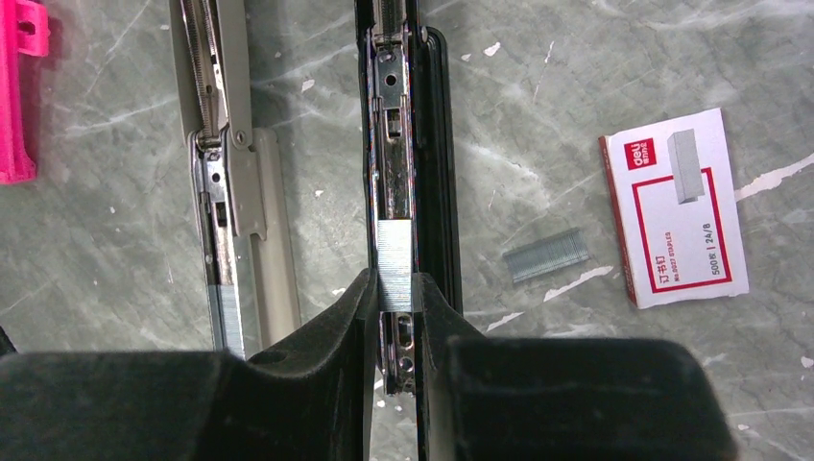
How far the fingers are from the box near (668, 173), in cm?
10.6 cm
